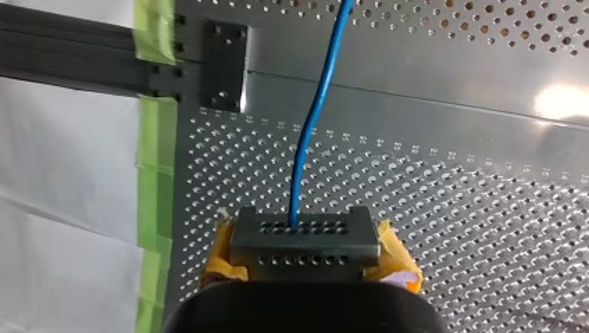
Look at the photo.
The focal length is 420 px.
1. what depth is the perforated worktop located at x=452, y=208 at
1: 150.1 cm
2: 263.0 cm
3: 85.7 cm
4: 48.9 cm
4
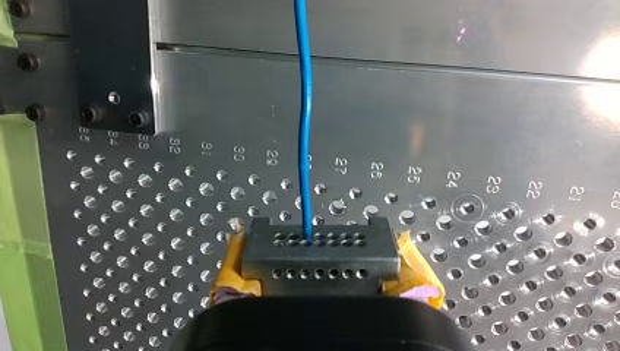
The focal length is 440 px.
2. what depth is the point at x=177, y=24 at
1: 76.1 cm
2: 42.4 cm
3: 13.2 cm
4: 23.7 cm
4
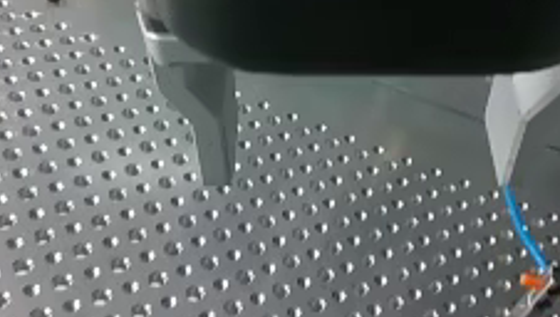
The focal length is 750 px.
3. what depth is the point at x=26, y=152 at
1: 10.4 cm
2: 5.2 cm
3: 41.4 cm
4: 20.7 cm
3
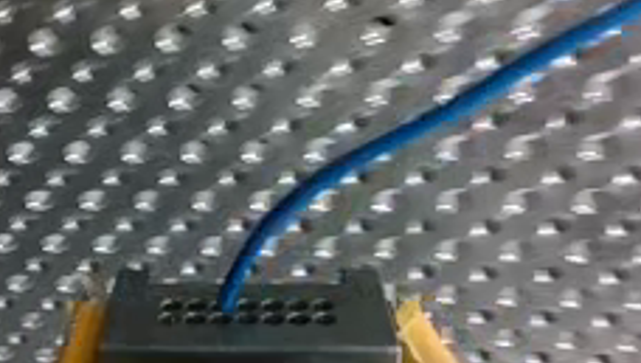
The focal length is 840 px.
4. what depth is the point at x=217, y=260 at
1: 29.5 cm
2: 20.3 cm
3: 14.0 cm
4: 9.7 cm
1
